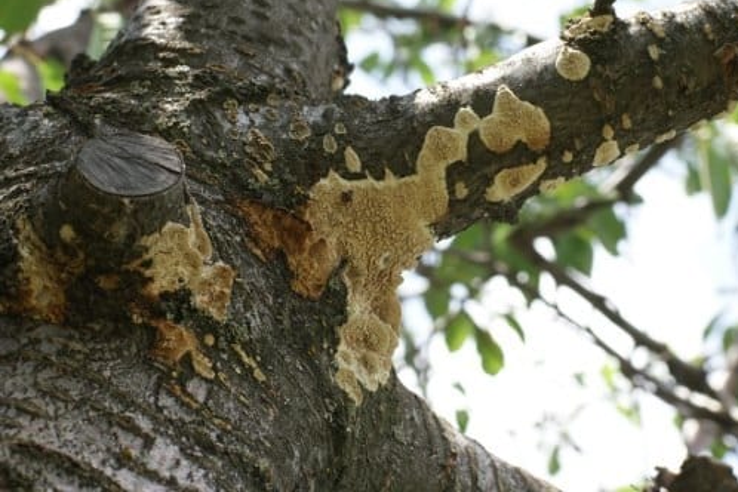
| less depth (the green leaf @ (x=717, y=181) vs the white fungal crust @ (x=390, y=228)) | The white fungal crust. |
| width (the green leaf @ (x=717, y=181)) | 0.03 metres. |
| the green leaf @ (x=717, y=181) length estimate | 0.08 metres. |
